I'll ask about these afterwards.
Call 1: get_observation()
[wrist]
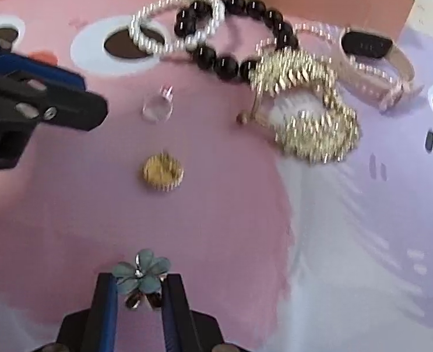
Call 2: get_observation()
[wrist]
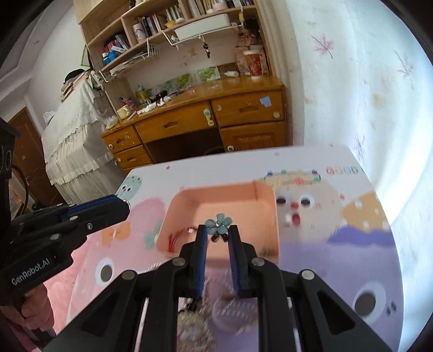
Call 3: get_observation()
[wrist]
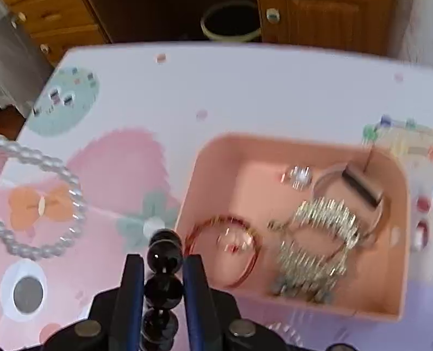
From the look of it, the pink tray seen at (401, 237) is 22 cm from the camera.
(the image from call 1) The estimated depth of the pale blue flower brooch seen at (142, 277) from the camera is 12 cm.
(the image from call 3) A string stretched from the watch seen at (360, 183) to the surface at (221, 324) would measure 22 cm.
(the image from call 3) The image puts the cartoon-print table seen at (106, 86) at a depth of 40 cm.
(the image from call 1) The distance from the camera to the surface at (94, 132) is 18 cm.
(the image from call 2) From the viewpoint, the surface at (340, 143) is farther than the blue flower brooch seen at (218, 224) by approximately 21 cm.
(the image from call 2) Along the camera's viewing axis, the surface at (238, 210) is 29 cm out.
